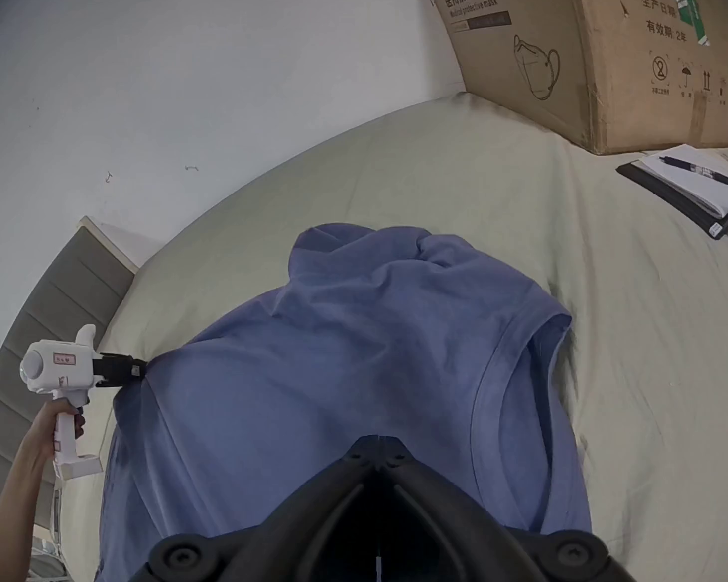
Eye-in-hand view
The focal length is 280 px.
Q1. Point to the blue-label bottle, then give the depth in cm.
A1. not in this picture

